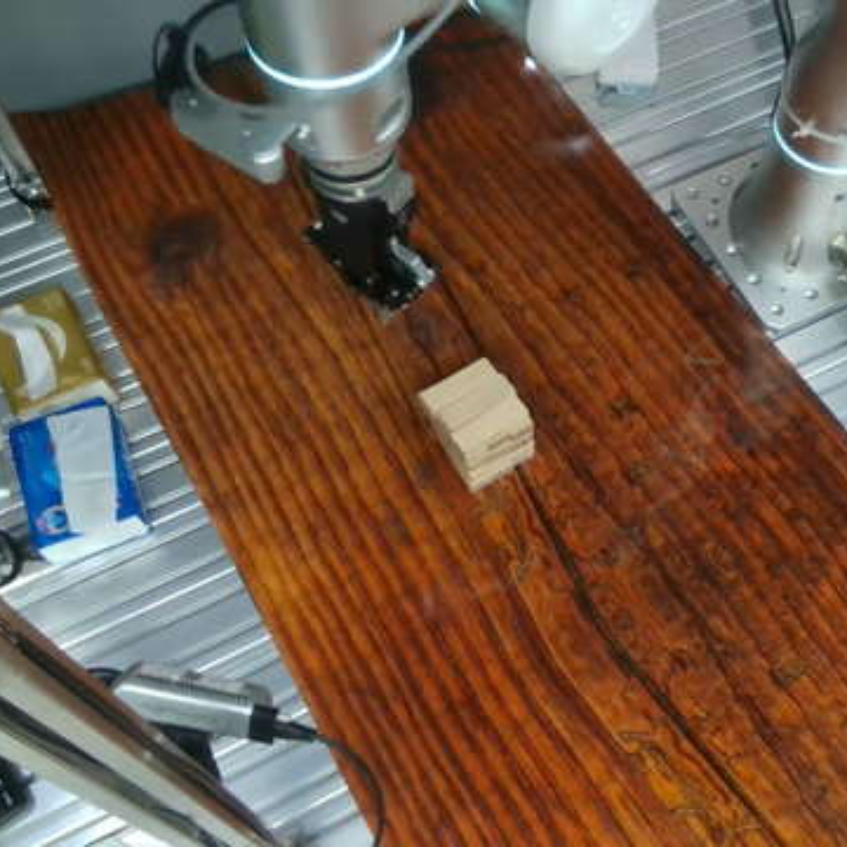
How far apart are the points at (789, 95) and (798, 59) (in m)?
0.038
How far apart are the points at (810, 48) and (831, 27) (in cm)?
4.2
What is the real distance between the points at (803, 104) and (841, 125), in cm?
4.2
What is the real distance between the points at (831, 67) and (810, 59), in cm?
2.9
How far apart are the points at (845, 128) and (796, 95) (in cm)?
5.8
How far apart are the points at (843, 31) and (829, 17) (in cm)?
2.2
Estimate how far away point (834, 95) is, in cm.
100.0
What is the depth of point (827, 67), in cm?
98.6
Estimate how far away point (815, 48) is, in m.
0.992
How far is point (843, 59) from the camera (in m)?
0.967
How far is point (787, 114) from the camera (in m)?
1.068
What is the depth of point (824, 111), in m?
1.020
